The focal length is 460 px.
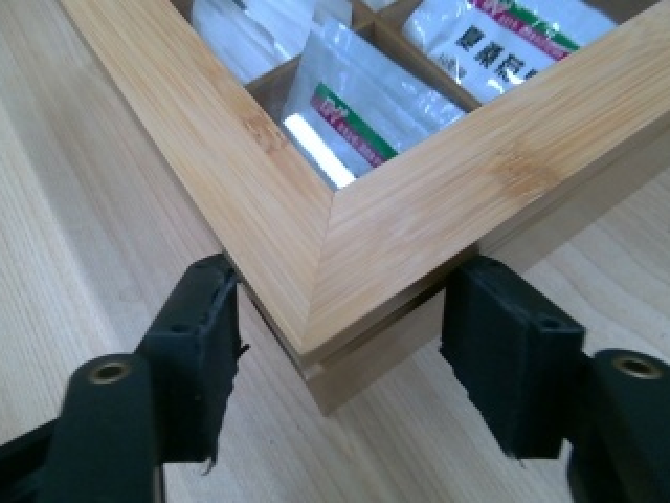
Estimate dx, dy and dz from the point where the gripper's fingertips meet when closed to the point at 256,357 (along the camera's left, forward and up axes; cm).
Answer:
(3.1, 6.1, -3.4)

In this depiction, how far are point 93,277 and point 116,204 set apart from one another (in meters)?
0.037

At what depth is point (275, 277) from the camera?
0.274 feet

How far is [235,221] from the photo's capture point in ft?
0.291

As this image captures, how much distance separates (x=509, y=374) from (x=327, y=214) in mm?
42

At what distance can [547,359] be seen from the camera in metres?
0.073

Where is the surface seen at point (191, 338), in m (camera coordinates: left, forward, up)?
(0.022, 0.069, -0.013)

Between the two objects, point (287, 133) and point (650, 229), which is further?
point (650, 229)

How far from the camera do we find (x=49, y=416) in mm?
166

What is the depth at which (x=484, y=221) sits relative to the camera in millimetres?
87

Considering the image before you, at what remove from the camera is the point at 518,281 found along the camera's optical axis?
85mm

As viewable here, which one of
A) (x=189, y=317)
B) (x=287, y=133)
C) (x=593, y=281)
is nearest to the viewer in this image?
(x=189, y=317)

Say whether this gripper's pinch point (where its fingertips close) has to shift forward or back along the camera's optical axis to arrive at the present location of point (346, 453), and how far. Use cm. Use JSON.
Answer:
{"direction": "forward", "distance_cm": 4.6}

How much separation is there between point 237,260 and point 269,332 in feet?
0.319

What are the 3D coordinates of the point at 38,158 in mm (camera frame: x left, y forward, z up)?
(149, 217, 47)

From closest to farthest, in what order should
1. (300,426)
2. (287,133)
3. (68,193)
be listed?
(287,133) → (300,426) → (68,193)

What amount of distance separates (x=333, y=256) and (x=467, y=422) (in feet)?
0.353

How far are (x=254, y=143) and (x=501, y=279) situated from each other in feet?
0.186

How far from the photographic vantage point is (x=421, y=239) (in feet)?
0.282

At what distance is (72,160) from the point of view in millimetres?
216

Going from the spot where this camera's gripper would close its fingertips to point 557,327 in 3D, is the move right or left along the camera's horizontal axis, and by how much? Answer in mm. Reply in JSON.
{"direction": "right", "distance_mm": 34}

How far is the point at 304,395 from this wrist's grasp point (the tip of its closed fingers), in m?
0.072

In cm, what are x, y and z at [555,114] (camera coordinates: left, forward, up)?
(-4.5, 9.6, 2.8)

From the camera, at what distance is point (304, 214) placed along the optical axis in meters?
0.089

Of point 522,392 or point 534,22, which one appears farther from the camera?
point 534,22

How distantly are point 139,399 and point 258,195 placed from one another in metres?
0.046

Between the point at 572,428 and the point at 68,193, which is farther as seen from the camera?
the point at 68,193
